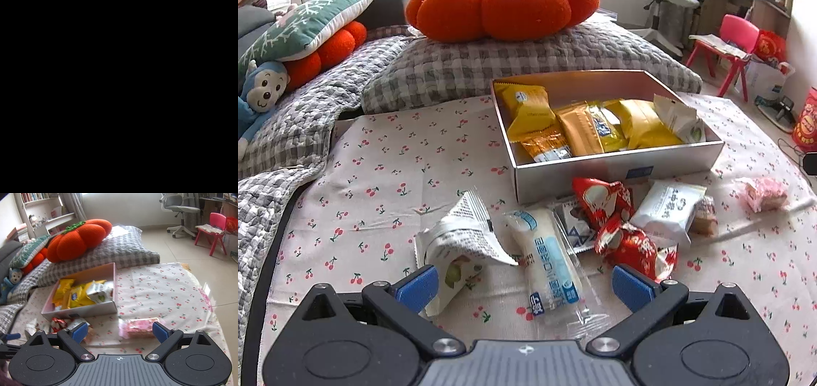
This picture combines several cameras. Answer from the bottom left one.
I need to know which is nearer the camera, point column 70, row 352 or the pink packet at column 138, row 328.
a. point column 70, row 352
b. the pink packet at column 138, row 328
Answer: a.
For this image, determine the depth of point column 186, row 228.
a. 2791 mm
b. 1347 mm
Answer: b.
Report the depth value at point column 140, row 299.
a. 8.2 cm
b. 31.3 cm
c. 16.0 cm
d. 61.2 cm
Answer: b.
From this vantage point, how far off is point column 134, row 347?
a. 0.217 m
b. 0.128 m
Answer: a.
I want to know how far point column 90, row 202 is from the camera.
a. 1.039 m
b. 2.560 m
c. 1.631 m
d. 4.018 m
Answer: c.
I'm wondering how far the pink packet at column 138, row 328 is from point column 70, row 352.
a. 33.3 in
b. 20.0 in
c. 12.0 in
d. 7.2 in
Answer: d.
